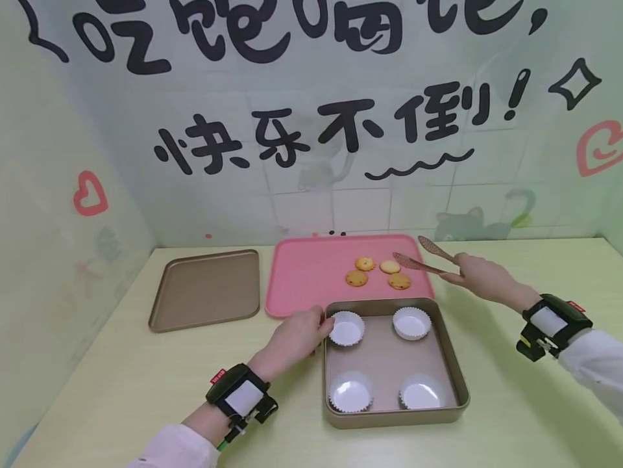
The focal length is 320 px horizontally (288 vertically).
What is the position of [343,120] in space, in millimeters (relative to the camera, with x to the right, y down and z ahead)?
(55, -213, 542)

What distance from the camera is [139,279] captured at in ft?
2.22

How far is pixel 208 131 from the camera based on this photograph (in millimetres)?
562

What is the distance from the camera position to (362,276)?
62.8 centimetres

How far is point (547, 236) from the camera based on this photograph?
676 mm

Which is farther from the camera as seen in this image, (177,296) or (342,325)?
(177,296)

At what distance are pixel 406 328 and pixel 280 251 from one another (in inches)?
12.93

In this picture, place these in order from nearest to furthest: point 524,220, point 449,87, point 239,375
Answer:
point 239,375 → point 449,87 → point 524,220

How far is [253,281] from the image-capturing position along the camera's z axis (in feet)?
2.13

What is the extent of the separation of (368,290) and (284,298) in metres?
0.16

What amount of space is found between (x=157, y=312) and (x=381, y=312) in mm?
395

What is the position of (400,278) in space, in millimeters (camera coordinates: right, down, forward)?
(175, 96, 615)

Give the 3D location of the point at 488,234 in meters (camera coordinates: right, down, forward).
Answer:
(0.400, 0.001, 0.688)

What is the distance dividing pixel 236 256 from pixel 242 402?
385 mm

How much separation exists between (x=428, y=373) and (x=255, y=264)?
0.40 metres

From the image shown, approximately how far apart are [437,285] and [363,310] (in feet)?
0.53

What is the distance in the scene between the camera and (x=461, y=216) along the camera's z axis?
0.67 m

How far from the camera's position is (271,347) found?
425mm

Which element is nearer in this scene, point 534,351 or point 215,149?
point 534,351

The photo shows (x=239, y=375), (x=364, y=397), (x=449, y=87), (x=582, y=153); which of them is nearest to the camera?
(x=239, y=375)

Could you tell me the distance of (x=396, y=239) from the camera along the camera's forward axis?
69.6 centimetres

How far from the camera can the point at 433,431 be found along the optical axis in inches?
16.02

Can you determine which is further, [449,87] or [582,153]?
[582,153]
